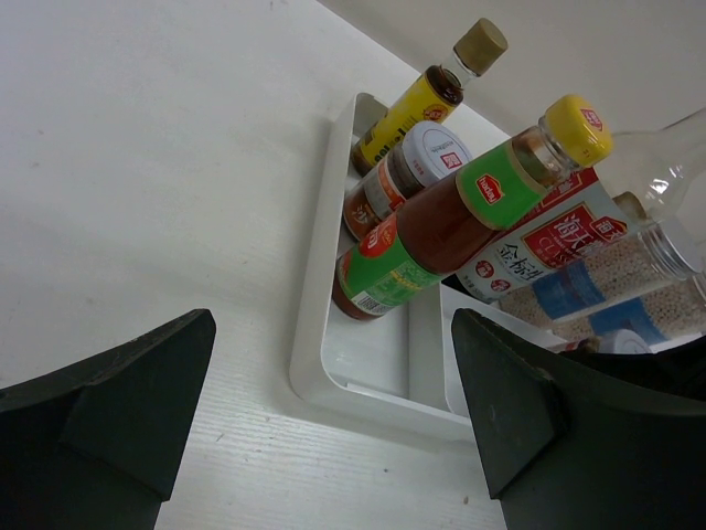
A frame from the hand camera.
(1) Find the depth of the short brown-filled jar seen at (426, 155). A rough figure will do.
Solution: Approximately 11 inches.
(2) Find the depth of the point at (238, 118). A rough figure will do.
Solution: Approximately 13 inches.
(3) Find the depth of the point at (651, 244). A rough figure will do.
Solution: Approximately 12 inches.
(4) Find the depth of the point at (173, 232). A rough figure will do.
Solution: Approximately 11 inches.
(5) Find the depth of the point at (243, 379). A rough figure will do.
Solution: Approximately 10 inches.
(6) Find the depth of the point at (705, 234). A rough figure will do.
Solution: Approximately 31 inches.
